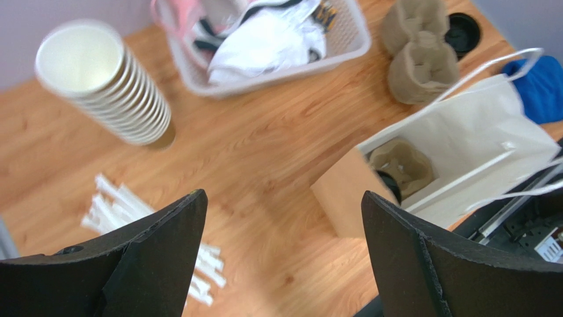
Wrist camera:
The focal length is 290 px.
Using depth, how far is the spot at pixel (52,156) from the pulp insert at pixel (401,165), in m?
0.660 meters
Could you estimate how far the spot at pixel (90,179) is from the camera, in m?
0.512 meters
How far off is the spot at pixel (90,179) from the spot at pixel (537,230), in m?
0.872 meters
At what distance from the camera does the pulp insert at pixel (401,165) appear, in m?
0.573 meters
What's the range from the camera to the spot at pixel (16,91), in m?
0.537 meters
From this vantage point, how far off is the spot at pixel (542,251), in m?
0.568 meters
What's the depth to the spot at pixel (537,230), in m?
0.573 meters
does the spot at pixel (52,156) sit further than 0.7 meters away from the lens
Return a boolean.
false
